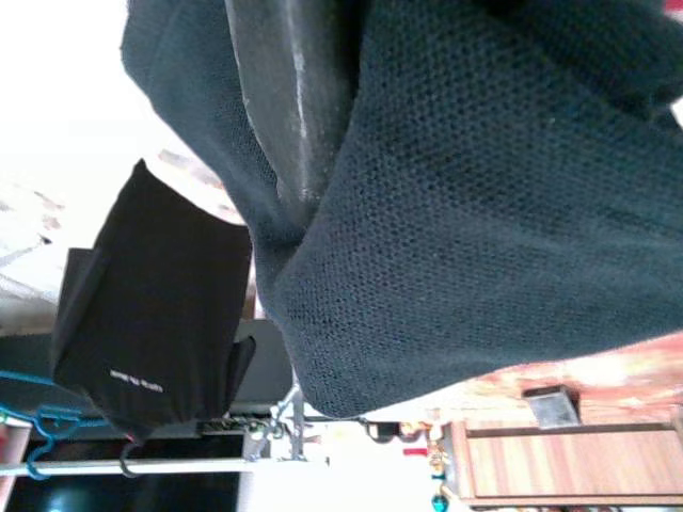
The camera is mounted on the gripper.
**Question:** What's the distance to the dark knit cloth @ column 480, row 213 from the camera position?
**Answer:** ~7.1 centimetres

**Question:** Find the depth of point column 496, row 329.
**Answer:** ~7.3 centimetres

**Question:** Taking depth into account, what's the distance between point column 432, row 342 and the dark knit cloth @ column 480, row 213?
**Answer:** ~2.3 centimetres

